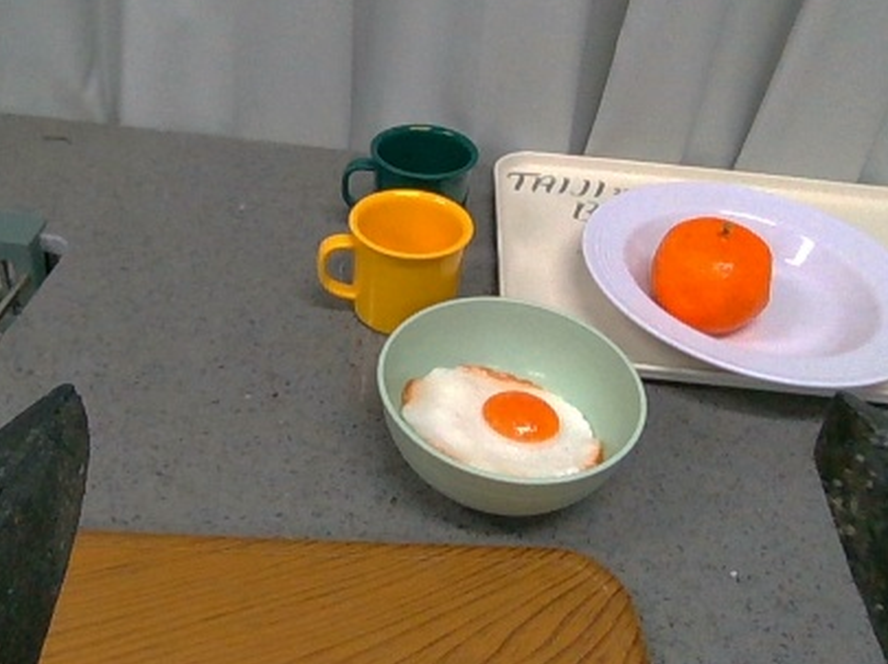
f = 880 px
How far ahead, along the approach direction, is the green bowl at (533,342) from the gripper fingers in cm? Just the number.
32.0

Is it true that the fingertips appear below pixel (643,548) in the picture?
no

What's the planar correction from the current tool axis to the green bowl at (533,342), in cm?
8.4 right, 21.8 down

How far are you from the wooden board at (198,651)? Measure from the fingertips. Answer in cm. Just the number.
29.5

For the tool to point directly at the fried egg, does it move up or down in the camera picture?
down

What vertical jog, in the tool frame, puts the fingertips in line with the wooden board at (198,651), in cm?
24.5 down

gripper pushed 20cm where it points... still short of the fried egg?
yes

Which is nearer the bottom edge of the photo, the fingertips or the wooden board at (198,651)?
the wooden board at (198,651)

